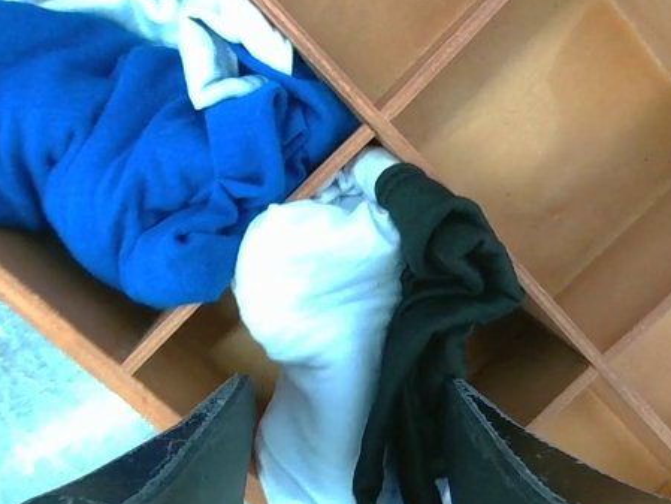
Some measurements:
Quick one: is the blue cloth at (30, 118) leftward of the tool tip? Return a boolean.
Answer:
true
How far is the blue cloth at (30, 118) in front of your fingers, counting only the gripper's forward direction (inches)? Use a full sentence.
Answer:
The forward offset of the blue cloth at (30, 118) from the gripper's fingertips along the gripper's pointing direction is 1 inch.
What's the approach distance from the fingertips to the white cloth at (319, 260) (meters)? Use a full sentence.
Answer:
The forward distance from the fingertips along the gripper's axis to the white cloth at (319, 260) is 0.01 meters.
